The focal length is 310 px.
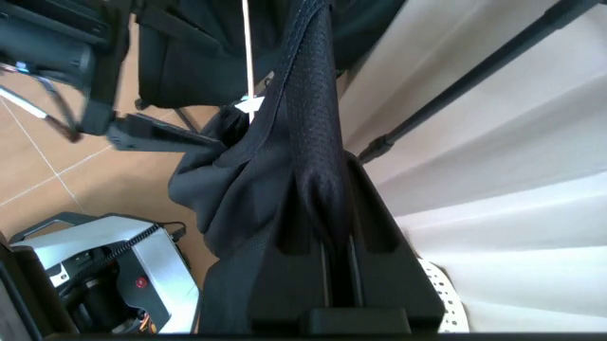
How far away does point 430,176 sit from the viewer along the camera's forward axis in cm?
85.4

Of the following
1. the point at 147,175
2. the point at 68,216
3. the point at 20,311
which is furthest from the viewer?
the point at 147,175

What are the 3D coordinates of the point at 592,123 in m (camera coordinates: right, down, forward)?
(0.447, -0.072, 0.468)

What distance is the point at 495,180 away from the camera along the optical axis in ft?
2.176

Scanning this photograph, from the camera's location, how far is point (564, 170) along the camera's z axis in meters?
0.533

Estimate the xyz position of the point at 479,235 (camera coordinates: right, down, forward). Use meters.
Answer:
(0.464, 0.171, 0.799)

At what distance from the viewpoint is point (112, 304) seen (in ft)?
2.909

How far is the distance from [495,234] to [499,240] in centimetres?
1.8

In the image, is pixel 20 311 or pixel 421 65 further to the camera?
pixel 421 65

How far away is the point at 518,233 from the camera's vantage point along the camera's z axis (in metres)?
0.685

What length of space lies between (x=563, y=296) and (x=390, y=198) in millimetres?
527

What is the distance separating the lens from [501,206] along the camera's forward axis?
68.5 centimetres

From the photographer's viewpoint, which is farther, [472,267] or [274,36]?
[472,267]

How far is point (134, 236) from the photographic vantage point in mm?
913

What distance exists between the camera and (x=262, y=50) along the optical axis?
624mm

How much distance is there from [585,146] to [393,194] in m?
0.600

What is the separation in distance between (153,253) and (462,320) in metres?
1.059

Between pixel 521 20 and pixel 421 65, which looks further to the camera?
pixel 421 65

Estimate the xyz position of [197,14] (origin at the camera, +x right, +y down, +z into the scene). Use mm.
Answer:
(-172, -256, 500)

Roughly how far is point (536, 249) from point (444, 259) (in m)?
0.353

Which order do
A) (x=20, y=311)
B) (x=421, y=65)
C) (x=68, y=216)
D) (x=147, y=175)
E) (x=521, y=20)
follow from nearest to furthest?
(x=20, y=311) < (x=521, y=20) < (x=421, y=65) < (x=68, y=216) < (x=147, y=175)

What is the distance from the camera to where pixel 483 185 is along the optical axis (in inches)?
27.49

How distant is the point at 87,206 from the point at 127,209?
124 millimetres
